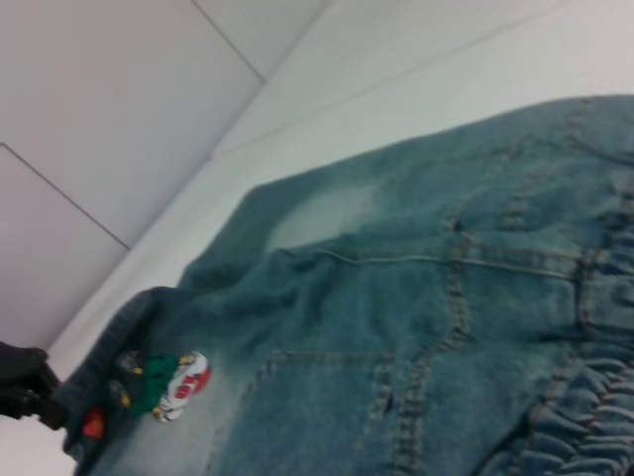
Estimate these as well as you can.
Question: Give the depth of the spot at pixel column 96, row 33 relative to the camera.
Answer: About 90.1cm from the camera.

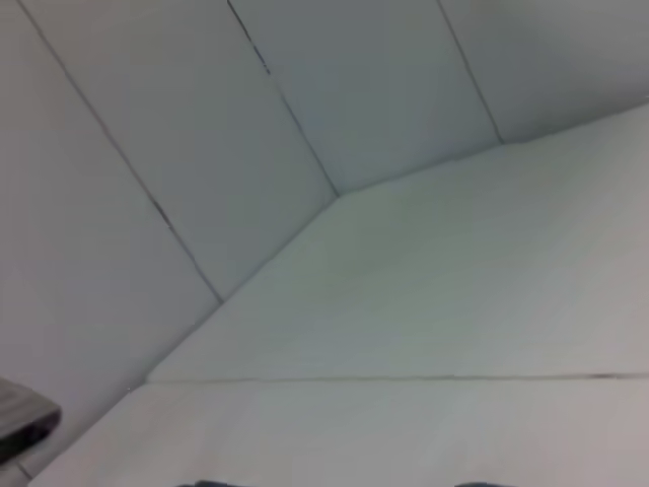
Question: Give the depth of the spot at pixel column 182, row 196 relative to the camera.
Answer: About 102.4cm from the camera.

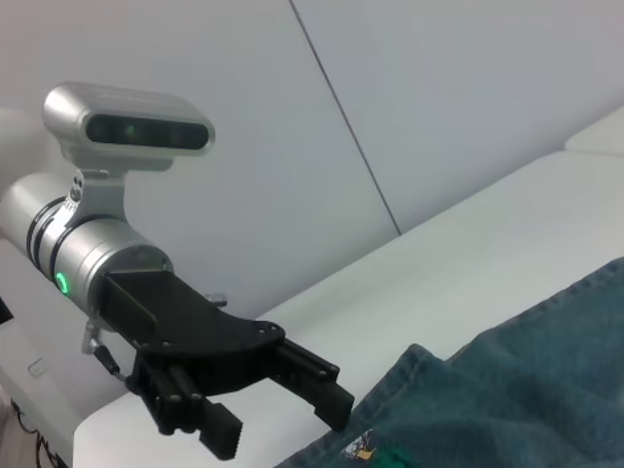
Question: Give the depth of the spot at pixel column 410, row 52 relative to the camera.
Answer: About 83.9cm from the camera.

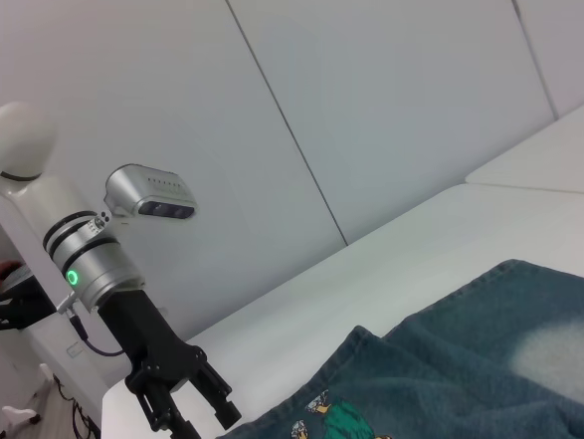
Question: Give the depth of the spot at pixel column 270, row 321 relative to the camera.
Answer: About 75.8cm from the camera.

